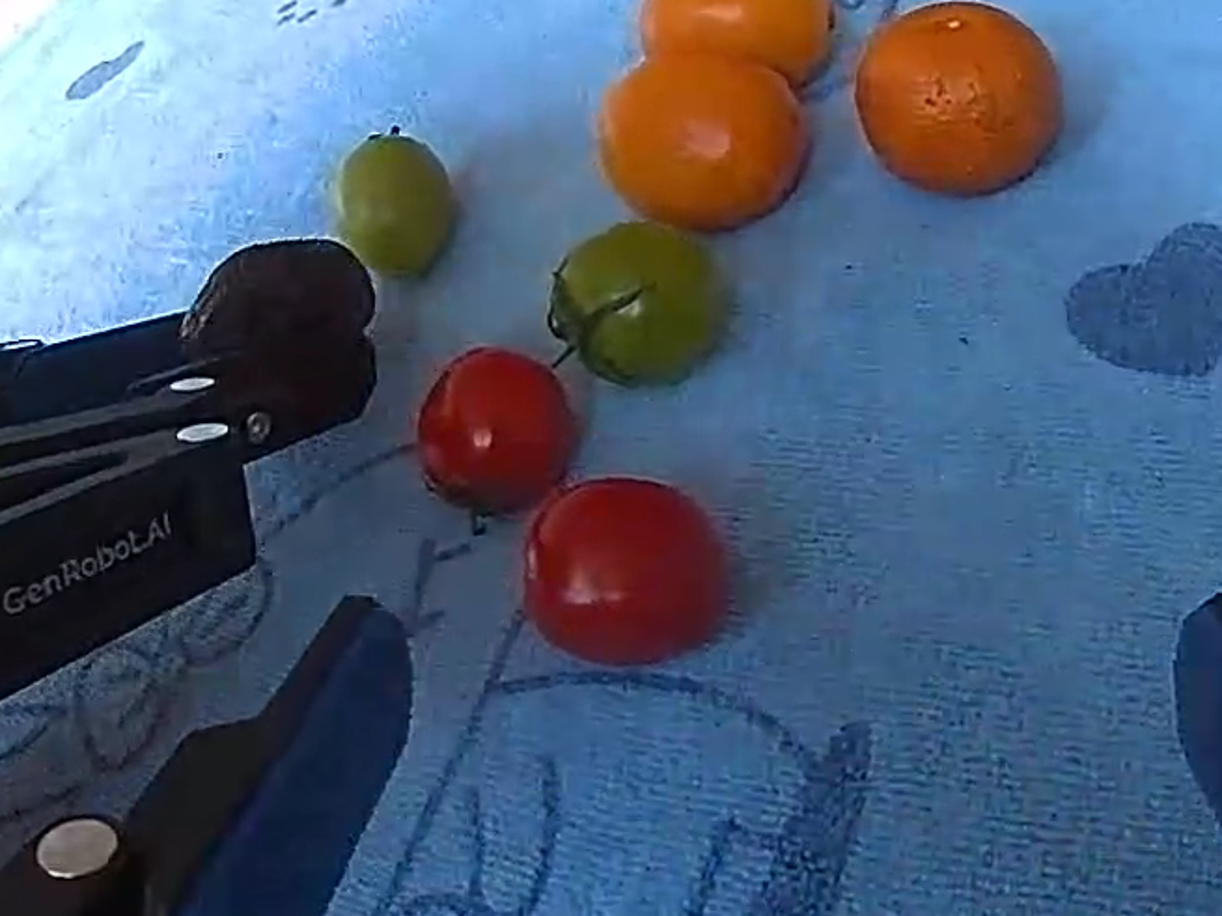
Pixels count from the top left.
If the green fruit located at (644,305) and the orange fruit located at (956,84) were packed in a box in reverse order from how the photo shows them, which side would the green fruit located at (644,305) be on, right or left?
Right.
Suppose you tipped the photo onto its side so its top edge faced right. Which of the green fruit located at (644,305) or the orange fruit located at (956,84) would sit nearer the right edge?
The orange fruit.
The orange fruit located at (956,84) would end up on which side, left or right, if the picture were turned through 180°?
Left.
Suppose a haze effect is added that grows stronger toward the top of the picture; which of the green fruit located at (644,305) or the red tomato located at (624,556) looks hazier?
The green fruit.
